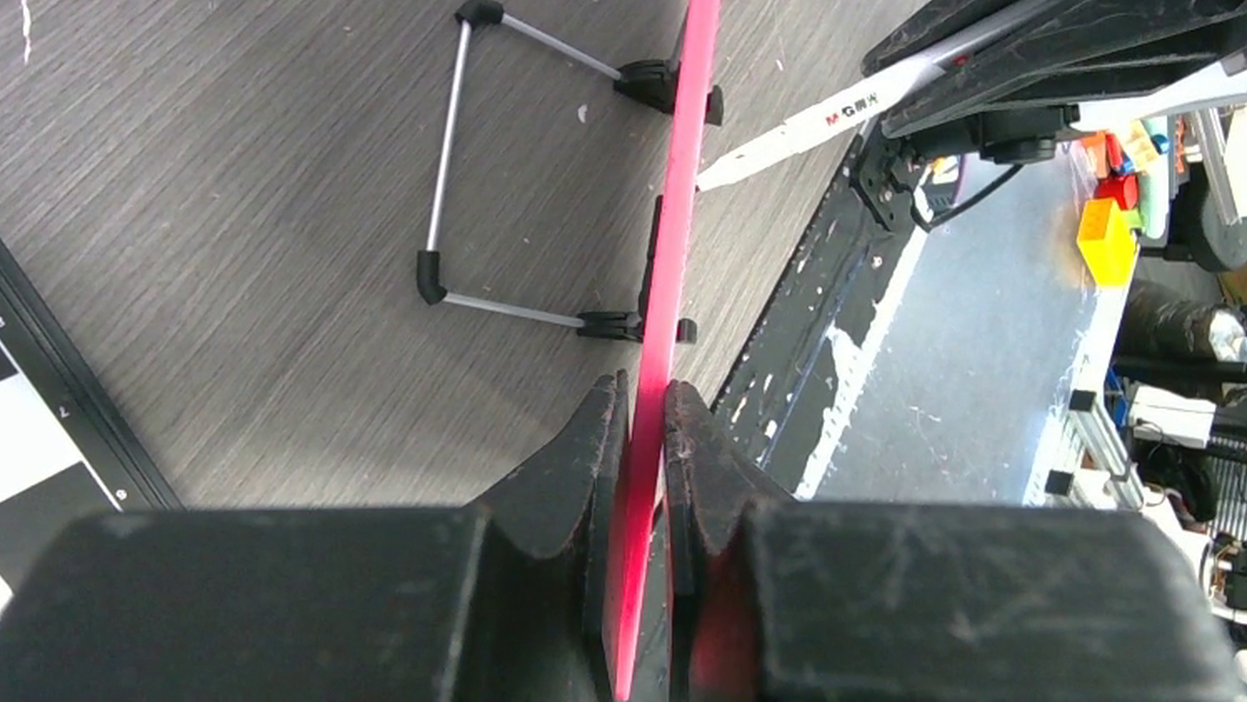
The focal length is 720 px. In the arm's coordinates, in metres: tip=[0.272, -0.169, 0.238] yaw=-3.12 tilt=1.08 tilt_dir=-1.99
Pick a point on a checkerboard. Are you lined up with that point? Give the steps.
Checkerboard: pixel (47, 461)
Where the gripper would land, going straight down: (331, 365)
Offset right in the picture ≈ -0.097 m
Offset up in the picture ≈ -0.030 m
Picture right, in the arm's axes = (cos(yaw), sin(yaw)) = (cos(-3.12), sin(-3.12)) = (-1.000, -0.022)
Picture up, in the arm's axes = (-sin(yaw), cos(yaw)) = (0.022, -1.000)
Move = offset right × picture right + offset up × picture up = -0.097 × (-1.000, -0.022) + (-0.030) × (0.022, -1.000) = (0.096, 0.032) m
Target = tip + move = (0.272, -0.169) + (0.096, 0.032) = (0.368, -0.137) m
Length of the move = √(0.096² + 0.032²) = 0.101 m
Lined up (within 0.02 m)? 0.101 ≥ 0.02, so no
